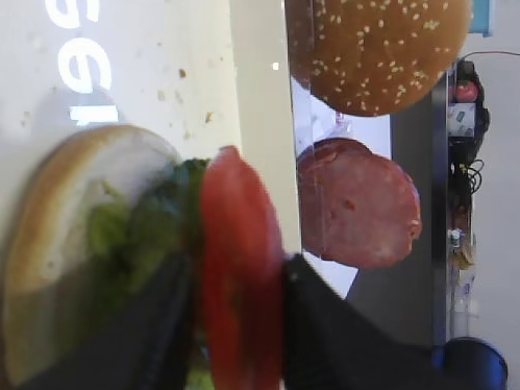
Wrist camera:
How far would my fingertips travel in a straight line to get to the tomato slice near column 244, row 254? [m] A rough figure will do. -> 0.02 m
